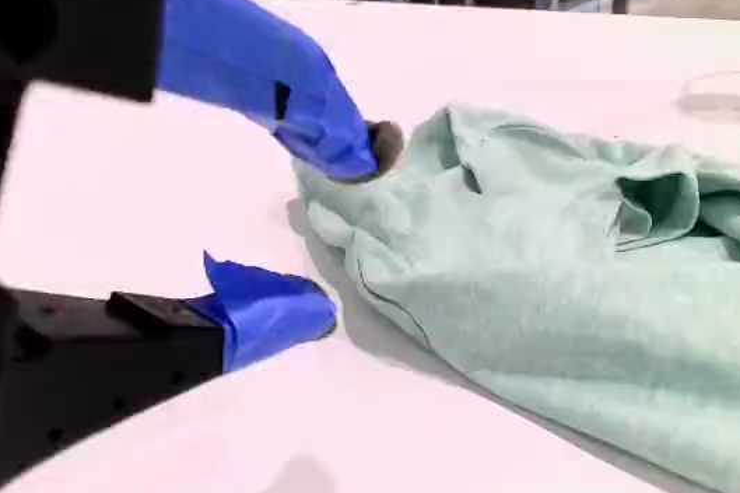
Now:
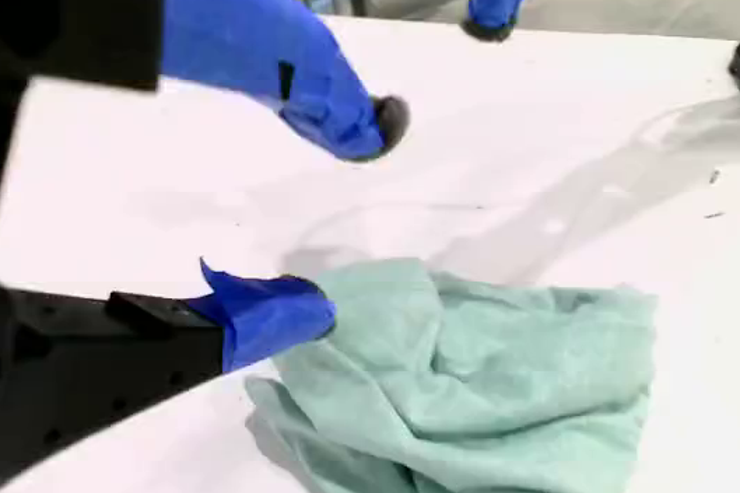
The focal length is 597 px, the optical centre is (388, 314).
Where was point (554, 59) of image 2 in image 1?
[697, 54]
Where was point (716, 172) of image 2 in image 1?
out of view
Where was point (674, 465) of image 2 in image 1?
out of view
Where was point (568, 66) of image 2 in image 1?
[715, 58]
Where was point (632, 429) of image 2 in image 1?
out of view
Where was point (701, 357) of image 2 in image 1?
out of view
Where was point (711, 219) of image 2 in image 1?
out of view
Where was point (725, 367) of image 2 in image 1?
out of view
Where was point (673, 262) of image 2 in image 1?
out of view
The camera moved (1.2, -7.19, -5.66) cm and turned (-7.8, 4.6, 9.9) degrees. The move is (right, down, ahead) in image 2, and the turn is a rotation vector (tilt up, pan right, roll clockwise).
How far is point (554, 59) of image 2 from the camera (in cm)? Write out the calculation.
Same point in image 1: (697, 54)
Lens distortion: too large to triangulate
Estimated depth ≈ 46.1 cm
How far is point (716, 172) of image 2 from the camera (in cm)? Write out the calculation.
Same point in image 1: out of view, so can't triangulate
Estimated depth ≈ 32.2 cm
